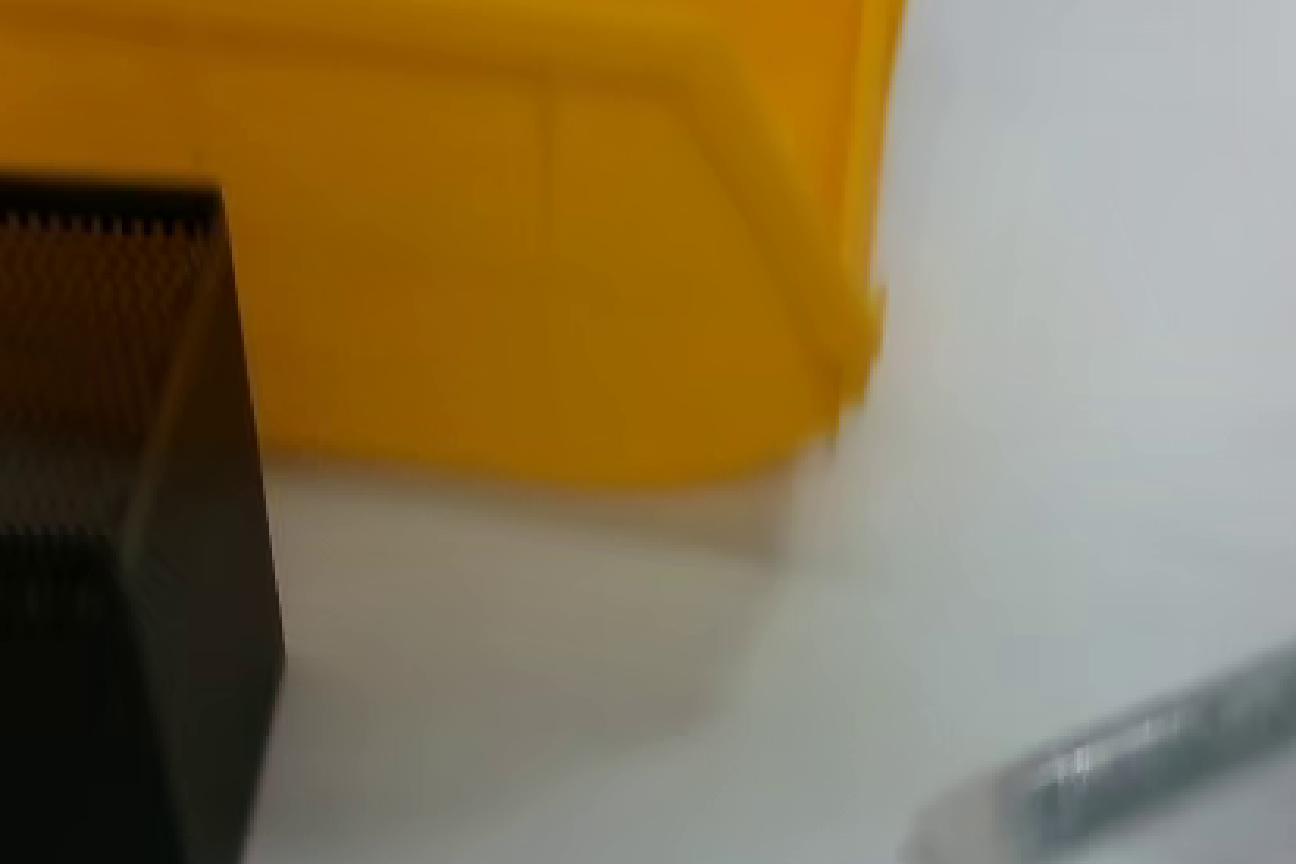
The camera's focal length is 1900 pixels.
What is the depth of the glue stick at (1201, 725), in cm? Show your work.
True size ≈ 1.6 cm
Opposite edges: (1185, 691), (1226, 775)
Size in the image = √((1226 − 1185)² + (775 − 691)²) = 93 px
Depth = focal length × true size ÷ size in the image = 1900 × 1.6 ÷ 93 = 32.7 cm
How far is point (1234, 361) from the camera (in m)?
0.429
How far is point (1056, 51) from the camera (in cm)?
51.3
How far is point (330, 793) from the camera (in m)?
0.349
